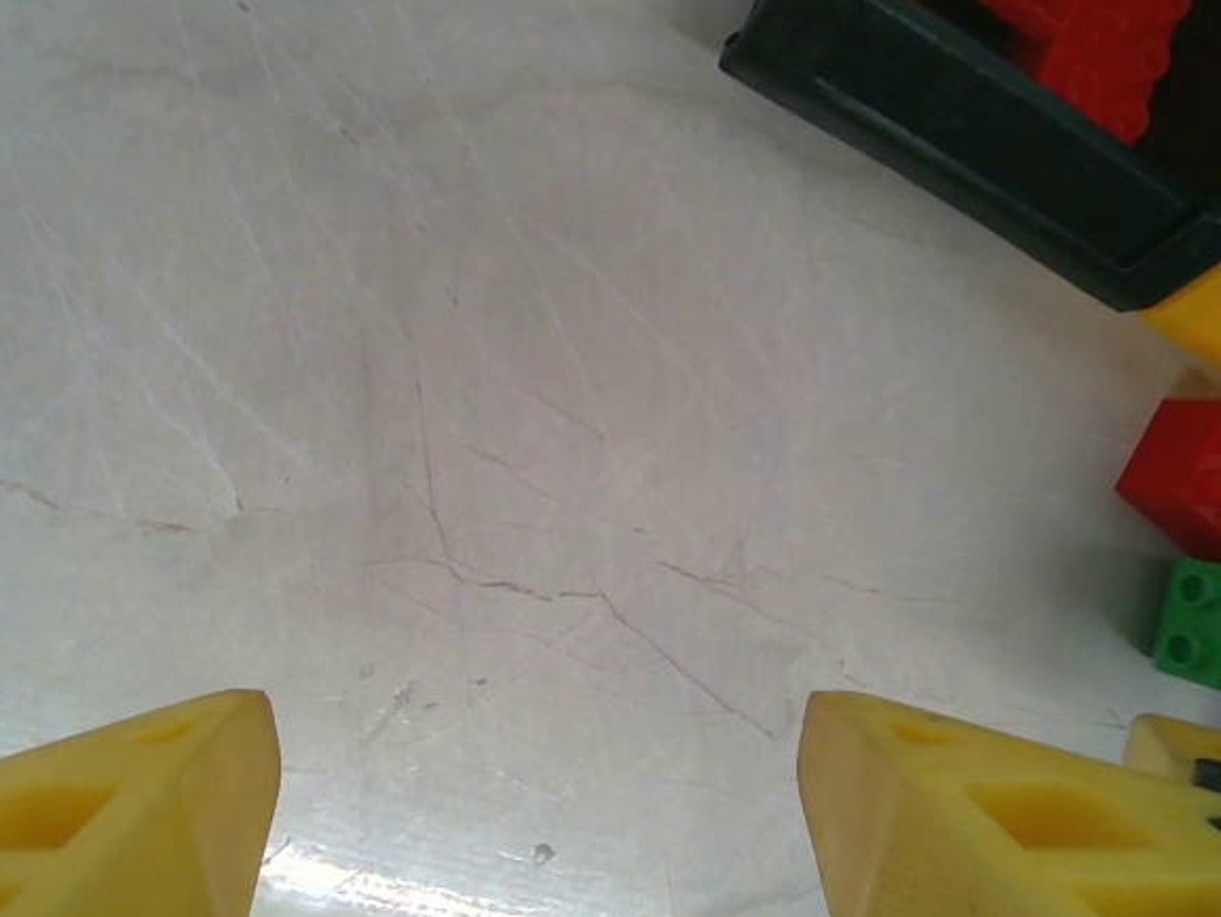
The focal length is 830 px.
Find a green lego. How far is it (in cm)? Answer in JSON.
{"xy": [1196, 622], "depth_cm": 22.2}
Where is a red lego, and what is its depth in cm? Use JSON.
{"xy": [1179, 472], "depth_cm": 22.3}
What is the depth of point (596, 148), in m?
0.189
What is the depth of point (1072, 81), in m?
0.194
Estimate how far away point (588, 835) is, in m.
0.193
